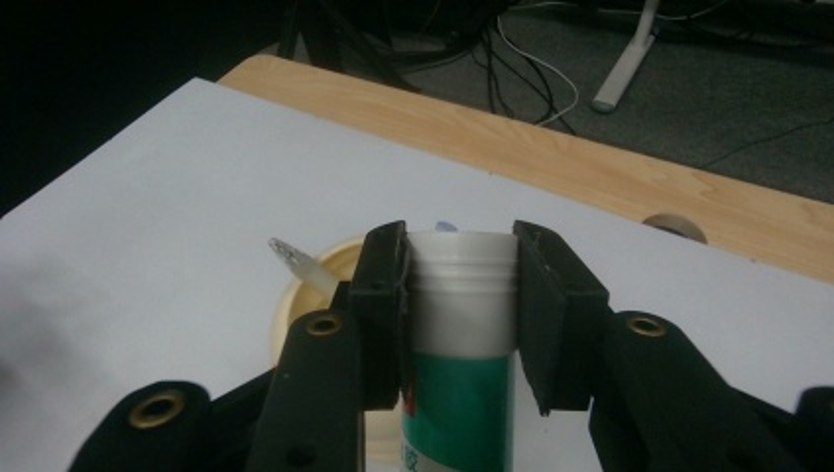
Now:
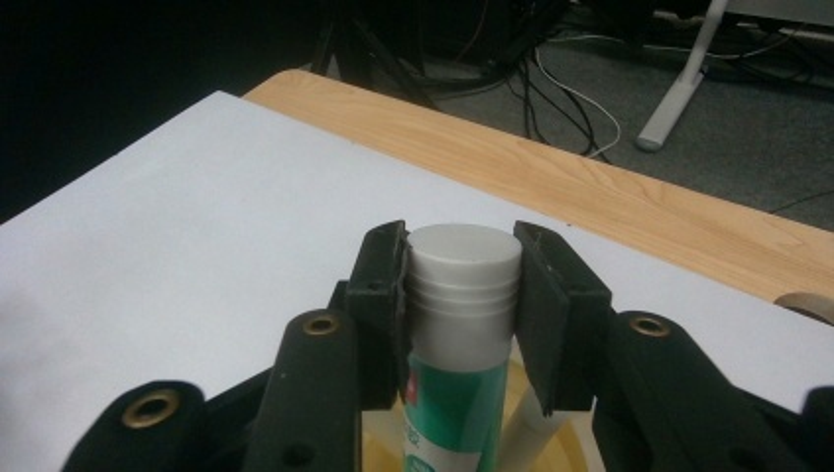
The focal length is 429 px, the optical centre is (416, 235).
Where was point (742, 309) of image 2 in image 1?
[612, 227]
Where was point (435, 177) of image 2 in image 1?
[386, 143]
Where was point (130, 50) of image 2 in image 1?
[104, 41]
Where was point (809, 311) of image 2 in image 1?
[666, 227]
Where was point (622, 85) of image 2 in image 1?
[580, 50]
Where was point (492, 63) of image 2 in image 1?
[455, 35]
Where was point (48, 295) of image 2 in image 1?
[74, 257]
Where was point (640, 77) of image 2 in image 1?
[596, 41]
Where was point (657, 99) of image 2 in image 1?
[612, 62]
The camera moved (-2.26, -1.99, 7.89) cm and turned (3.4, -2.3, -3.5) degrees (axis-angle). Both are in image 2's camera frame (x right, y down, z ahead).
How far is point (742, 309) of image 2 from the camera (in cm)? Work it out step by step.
Match in image 1: (612, 227)
Lens distortion: small
Without the rotation = (612, 227) rotated by (-3.4, 2.3, 3.5) degrees = (633, 265)
Parallax in x = 633 − 742 = -109 px
Pixels from centre = 633 − 416 = 217 px
Depth = (focal length × move right − pixels from centre × move ahead) / parallax = (429 × (-2.26) − 217 × 7.89) / (-109) = (-969.54 − 1712.13) / (-109) = -2681.67 / (-109) = 24.6 cm
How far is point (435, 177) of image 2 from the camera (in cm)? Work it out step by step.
Match in image 1: (386, 143)
Lens distortion: small
Without the rotation = (386, 143) rotated by (-3.4, 2.3, 3.5) degrees = (408, 168)
Parallax in x = 408 − 435 = -27 px
Pixels from centre = 408 − 416 = -8 px
Depth = (focal length × move right − pixels from centre × move ahead) / parallax = (429 × (-2.26) − (-8) × 7.89) / (-27) = (-969.54 − (-63.12)) / (-27) = -906.42 / (-27) = 33.6 cm
